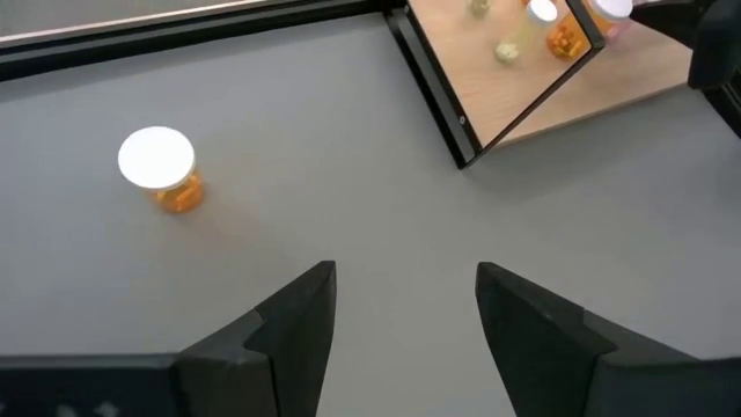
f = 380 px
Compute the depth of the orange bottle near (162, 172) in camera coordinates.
24.3 cm
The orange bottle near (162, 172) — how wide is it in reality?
4.2 cm
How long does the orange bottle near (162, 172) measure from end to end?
7.4 cm
